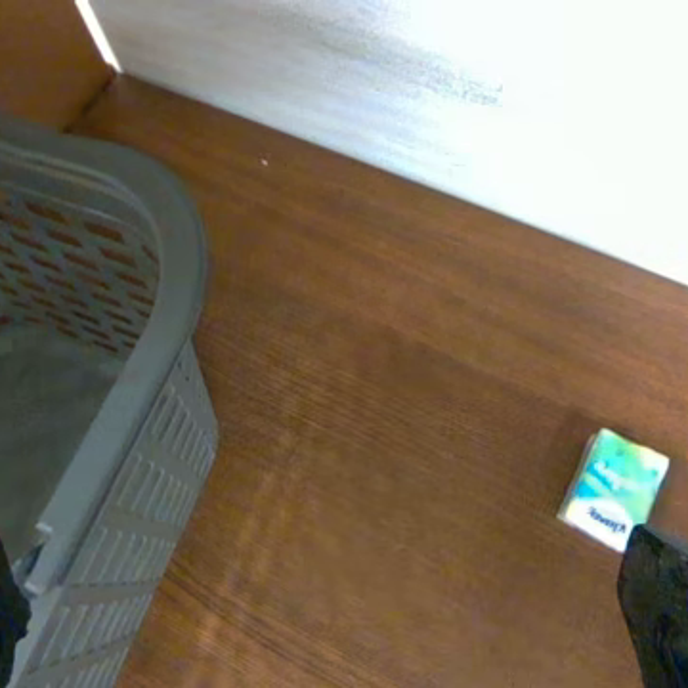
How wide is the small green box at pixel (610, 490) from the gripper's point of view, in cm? Best guess: 5.7 centimeters.
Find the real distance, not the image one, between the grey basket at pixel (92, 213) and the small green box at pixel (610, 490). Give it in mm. That's roughly 396 millimeters.
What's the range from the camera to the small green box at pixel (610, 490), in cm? Looks like 45.4 centimeters.
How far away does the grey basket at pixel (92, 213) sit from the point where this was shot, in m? The grey basket at pixel (92, 213) sits about 0.293 meters away.
